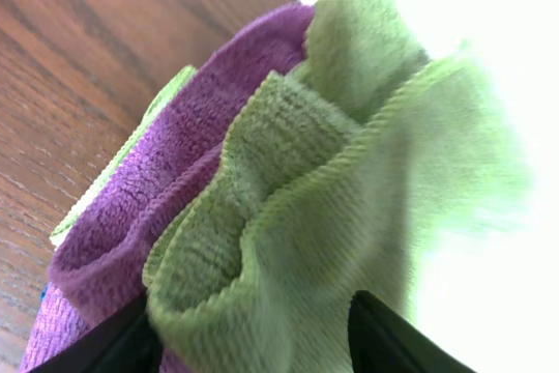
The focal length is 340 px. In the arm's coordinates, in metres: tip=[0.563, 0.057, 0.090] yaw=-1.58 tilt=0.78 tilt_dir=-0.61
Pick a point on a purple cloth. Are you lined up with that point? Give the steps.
Purple cloth: at (165, 172)
Going straight down, the gripper lands at: (250, 306)
Gap right in the picture ≈ -0.022 m
Gap up in the picture ≈ 0.039 m
Picture right, in the arm's axes = (cos(yaw), sin(yaw)) = (cos(-1.58), sin(-1.58)) = (-0.009, -1.000)
Picture up, in the arm's axes = (-sin(yaw), cos(yaw)) = (1.000, -0.009)
Move = gap right × picture right + gap up × picture up = -0.022 × (-0.009, -1.000) + 0.039 × (1.000, -0.009) = (0.039, 0.022) m
Target = tip + move = (0.563, 0.057) + (0.039, 0.022) = (0.602, 0.079) m
Length of the move = √(0.039² + 0.022²) = 0.045 m
Lined up (within 0.02 m)? 0.045 ≥ 0.02, so no
